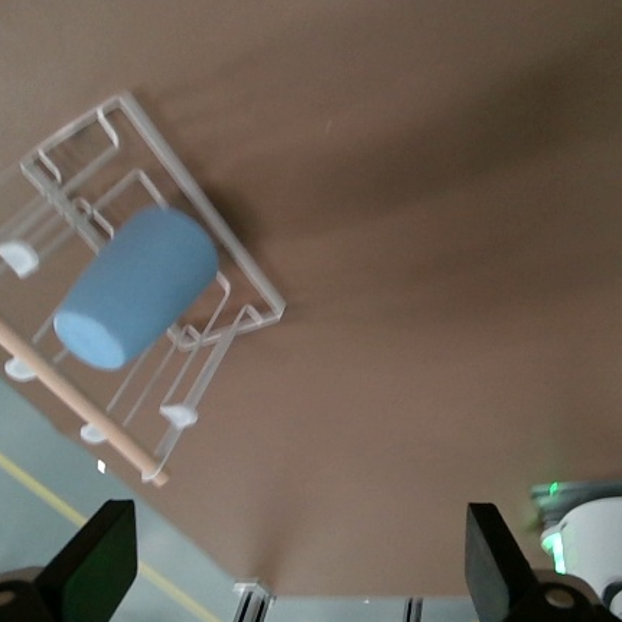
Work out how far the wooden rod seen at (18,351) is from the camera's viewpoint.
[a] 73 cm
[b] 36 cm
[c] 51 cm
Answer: b
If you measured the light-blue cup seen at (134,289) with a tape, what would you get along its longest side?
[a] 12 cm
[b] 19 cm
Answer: a
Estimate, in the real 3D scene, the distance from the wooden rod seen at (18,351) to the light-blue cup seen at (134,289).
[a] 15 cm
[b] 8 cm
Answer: b
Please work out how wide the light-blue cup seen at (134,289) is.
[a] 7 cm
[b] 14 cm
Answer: a
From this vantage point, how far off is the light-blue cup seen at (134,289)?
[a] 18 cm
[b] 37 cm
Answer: b
